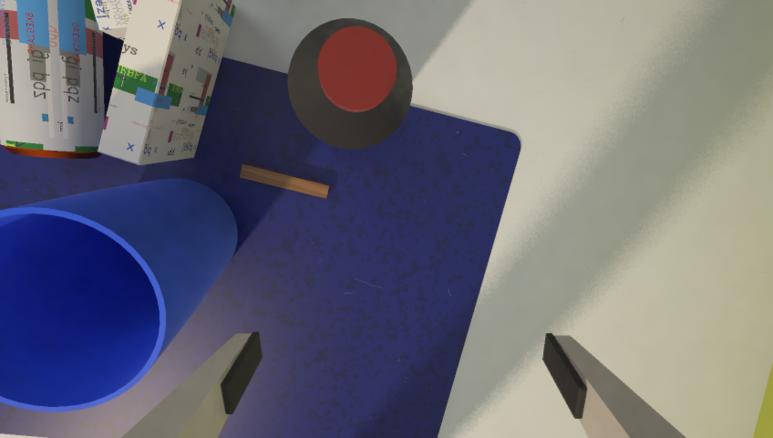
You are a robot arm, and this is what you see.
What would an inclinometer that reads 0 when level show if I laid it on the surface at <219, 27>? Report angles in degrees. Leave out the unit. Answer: 90
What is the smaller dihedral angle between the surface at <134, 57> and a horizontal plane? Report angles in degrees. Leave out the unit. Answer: 0
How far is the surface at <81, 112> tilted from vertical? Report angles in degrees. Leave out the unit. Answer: 28
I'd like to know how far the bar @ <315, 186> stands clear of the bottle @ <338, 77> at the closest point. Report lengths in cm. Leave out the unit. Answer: 3
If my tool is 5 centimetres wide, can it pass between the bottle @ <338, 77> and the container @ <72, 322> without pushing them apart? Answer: yes
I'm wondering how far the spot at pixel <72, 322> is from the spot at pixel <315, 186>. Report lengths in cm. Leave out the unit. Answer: 17
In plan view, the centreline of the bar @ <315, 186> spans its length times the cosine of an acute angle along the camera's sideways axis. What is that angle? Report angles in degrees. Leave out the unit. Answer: 15
